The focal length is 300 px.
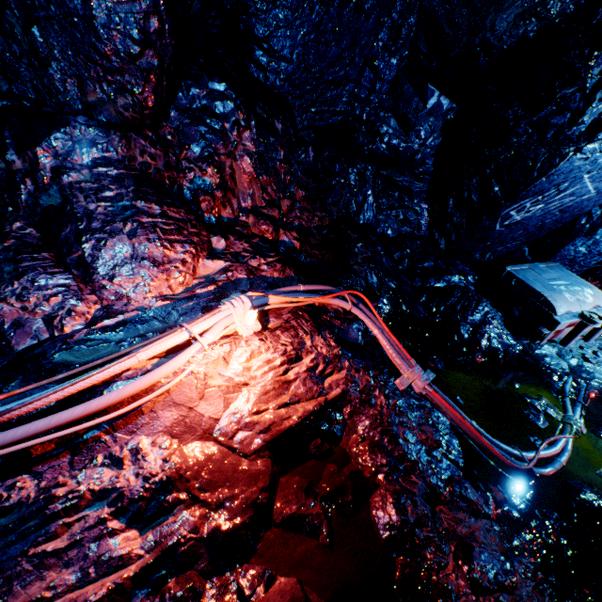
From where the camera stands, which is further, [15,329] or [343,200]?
[343,200]

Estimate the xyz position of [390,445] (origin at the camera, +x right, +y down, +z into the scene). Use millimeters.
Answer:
(744, 1195, 2492)

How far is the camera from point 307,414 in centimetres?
237

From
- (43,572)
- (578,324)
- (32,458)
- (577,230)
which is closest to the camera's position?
(43,572)

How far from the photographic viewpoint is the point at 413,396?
2.97m

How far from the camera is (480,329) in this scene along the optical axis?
4223 mm

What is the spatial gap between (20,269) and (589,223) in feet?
24.0

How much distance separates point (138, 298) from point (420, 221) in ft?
14.4

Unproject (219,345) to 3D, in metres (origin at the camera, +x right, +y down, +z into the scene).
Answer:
(-0.63, 0.35, 2.33)

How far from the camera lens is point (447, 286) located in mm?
4758

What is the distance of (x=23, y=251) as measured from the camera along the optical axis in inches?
88.8

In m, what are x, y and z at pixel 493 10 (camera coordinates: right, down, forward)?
(1.63, -2.46, 2.55)

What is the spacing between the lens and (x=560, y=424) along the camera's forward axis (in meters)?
3.31

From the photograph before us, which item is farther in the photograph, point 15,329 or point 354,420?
point 354,420

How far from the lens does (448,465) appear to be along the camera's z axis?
2.53 m

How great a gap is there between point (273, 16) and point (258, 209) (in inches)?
67.7

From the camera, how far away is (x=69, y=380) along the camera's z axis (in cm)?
190

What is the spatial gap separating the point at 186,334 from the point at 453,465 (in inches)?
96.8

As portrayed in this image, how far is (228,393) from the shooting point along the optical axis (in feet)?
7.52

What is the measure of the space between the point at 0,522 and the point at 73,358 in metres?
0.90

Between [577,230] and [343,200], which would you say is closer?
[343,200]

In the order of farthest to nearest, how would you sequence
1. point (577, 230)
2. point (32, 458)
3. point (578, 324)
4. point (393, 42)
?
point (577, 230)
point (578, 324)
point (393, 42)
point (32, 458)

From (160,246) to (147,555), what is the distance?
6.84 feet
